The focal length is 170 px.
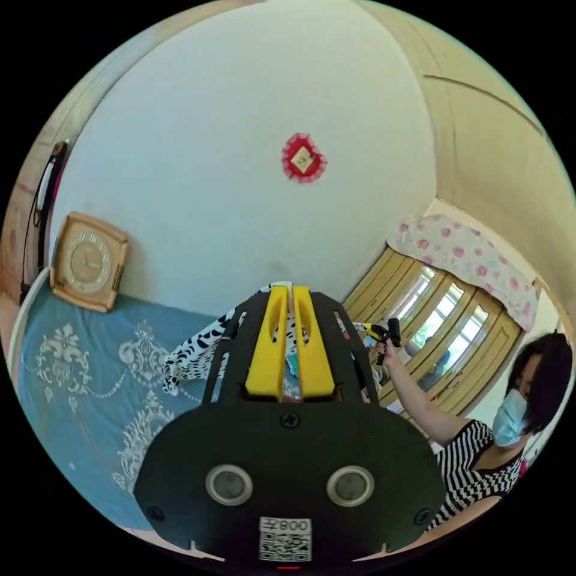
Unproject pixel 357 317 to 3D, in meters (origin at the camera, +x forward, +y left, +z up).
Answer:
(1.522, -0.634, -0.231)

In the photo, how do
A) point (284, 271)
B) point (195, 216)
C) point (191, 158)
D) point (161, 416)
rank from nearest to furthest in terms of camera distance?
1. point (161, 416)
2. point (191, 158)
3. point (195, 216)
4. point (284, 271)

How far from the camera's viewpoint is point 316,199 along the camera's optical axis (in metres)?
0.79

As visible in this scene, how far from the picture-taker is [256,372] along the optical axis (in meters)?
0.07

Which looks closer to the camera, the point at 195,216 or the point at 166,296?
the point at 195,216

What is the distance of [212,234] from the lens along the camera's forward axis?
63.1 cm

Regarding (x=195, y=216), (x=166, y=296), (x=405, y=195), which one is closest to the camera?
(x=195, y=216)

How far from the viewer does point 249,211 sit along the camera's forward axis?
2.170 feet

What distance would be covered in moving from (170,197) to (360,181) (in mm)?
1010

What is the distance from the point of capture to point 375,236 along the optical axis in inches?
51.43

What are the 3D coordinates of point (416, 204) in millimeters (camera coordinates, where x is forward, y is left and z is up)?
(1393, -1379, 971)

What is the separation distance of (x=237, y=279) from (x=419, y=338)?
1488mm

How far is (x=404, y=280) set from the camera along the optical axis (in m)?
1.32

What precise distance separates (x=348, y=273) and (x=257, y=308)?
1.45 metres

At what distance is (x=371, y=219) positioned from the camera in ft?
3.74

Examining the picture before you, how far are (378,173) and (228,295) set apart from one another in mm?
1239

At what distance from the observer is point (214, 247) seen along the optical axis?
26.42 inches

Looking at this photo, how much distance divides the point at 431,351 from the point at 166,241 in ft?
6.16

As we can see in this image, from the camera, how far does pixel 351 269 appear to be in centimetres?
140.8

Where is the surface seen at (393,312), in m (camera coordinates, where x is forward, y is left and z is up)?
(1.351, -0.926, -0.181)

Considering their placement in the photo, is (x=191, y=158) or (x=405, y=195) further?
(x=405, y=195)

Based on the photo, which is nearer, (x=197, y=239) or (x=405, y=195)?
(x=197, y=239)

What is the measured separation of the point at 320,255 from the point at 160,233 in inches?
35.25
